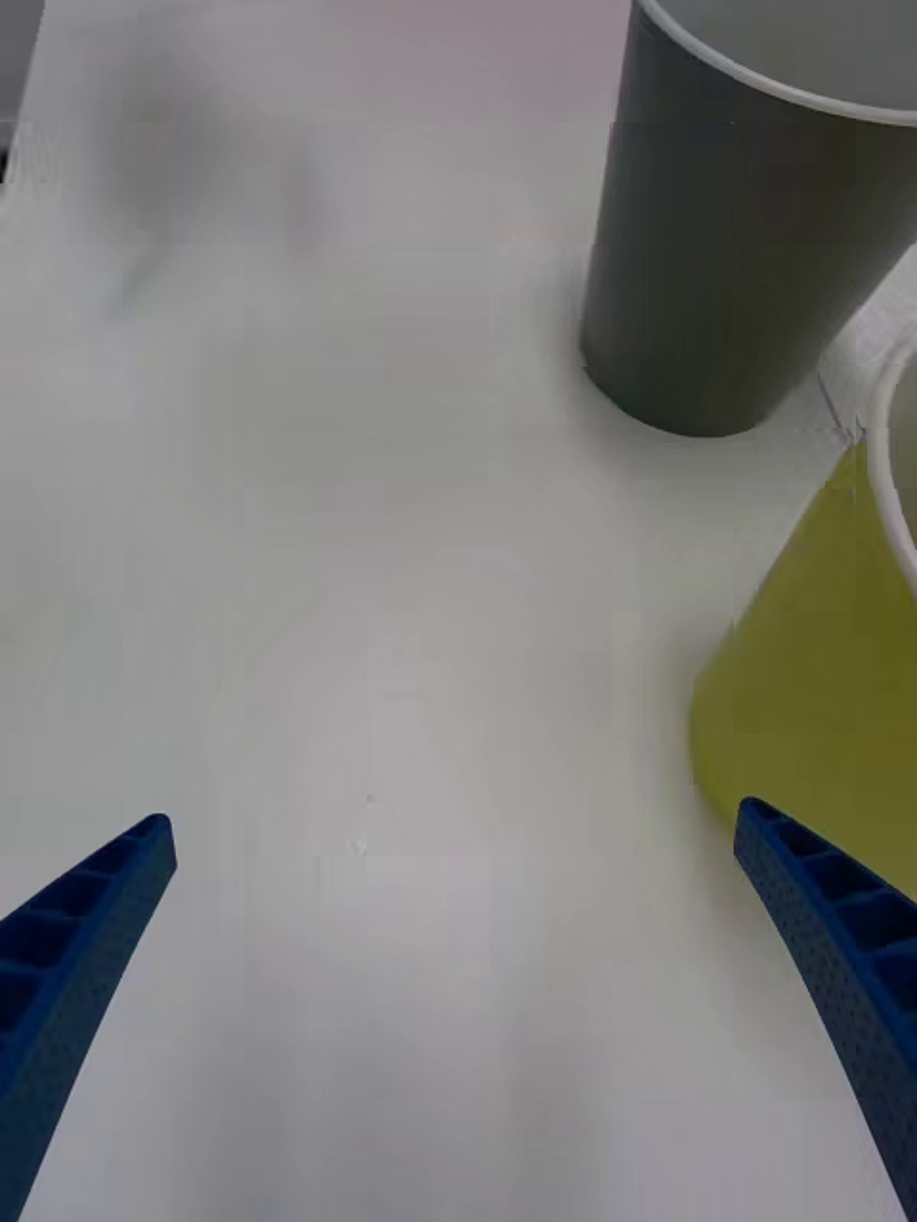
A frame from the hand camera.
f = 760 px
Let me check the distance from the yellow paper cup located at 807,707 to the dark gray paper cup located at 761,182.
0.243 metres

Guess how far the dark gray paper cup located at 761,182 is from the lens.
0.342 metres

